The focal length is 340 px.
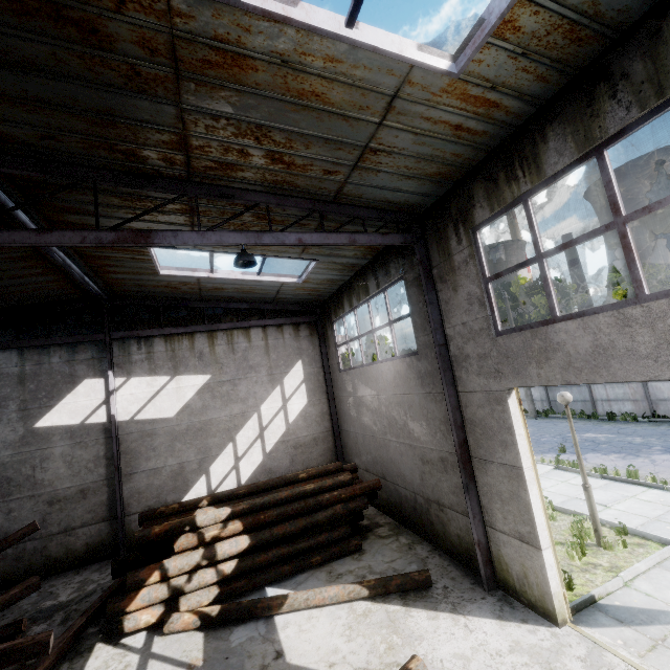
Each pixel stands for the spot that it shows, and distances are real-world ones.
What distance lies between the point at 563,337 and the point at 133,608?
9577 millimetres

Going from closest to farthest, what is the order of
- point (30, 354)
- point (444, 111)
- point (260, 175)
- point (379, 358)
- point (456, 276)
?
point (444, 111) → point (260, 175) → point (456, 276) → point (379, 358) → point (30, 354)

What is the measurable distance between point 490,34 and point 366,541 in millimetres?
10694

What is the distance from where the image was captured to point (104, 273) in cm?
991

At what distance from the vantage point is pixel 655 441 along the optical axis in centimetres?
1406

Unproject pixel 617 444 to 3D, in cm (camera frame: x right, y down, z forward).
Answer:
(1219, 472, 1447)

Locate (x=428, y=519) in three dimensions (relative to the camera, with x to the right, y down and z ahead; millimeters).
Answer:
(2399, 4731, 8578)

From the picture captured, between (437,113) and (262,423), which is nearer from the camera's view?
(437,113)

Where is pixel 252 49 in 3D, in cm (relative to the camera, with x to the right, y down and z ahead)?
(-94, -325, 382)

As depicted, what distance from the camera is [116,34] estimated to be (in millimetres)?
3570

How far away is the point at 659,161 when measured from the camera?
247ft

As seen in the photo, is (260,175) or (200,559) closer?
(260,175)

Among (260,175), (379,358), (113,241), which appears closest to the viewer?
(113,241)

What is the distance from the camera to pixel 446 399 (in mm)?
7066

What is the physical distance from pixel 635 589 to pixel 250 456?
11.0m

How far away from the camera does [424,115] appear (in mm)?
4891

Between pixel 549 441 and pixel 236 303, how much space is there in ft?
53.6

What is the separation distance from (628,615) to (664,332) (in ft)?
16.9

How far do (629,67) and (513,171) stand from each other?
166 centimetres

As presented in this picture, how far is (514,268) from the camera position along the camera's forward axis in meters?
5.59

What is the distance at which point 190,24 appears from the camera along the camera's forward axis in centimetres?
352

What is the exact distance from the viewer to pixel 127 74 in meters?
4.02

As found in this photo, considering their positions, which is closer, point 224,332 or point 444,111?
point 444,111
